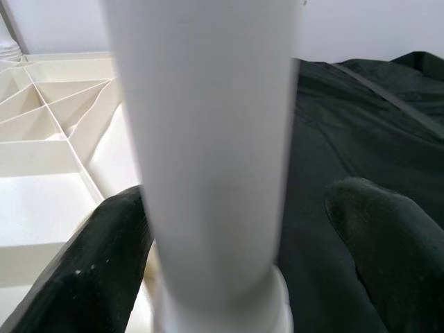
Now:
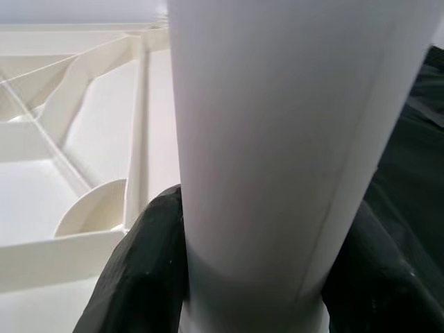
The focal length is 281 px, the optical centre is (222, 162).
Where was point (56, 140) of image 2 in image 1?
[83, 157]
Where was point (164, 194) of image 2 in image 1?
on the gripper
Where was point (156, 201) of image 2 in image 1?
on the gripper
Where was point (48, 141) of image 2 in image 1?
[77, 157]
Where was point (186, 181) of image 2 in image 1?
moved
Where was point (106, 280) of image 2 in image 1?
on the gripper
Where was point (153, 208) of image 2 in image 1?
on the gripper
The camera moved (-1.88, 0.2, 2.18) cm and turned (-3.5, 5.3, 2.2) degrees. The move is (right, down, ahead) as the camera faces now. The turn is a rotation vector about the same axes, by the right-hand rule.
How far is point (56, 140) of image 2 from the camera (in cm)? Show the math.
Match in image 1: (83, 157)
Lens distortion: small
Corrected for the turn = (83, 157) rotated by (3.5, -5.3, -2.2) degrees = (48, 145)
Disparity in x = 48 - 56 = -8 px, too small to triangulate
Depth by eye ≈ 22.4 cm
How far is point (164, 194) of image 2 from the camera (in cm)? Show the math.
Match in image 1: it moves with the camera, so can't triangulate
Depth by eye ≈ 7.4 cm
